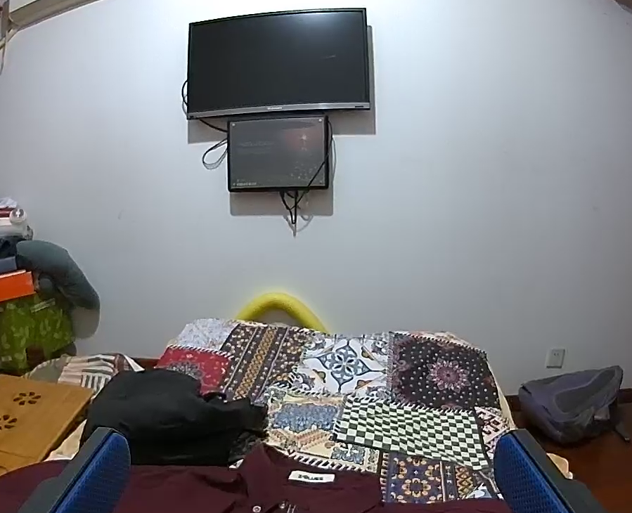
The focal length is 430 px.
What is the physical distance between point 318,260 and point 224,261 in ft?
1.290

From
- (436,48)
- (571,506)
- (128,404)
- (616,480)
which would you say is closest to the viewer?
(571,506)

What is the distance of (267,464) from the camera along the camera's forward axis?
1.688 feet

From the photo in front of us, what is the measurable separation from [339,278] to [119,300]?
39.63 inches

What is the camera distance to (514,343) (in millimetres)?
1724

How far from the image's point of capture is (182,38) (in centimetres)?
167.4

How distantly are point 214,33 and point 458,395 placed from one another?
1612 millimetres

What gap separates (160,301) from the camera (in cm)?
183.3

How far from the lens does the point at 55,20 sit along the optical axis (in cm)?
170.6

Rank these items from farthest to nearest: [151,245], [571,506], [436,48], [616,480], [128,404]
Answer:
[151,245] → [436,48] → [616,480] → [128,404] → [571,506]

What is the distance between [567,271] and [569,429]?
26.69 inches

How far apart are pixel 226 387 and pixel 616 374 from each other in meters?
1.551

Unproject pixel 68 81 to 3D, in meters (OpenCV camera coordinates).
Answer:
(-1.178, -0.893, 1.740)

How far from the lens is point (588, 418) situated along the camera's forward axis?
1355mm

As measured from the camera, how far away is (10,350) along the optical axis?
1.426 m

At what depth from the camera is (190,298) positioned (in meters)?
1.821

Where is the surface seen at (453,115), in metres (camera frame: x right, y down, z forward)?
(0.550, -0.579, 1.628)

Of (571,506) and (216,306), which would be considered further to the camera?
(216,306)

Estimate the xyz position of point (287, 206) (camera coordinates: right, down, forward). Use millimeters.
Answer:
(-112, -203, 1734)

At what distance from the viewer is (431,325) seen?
5.743 ft

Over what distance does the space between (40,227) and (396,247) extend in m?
1.686

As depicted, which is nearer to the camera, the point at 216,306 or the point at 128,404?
the point at 128,404
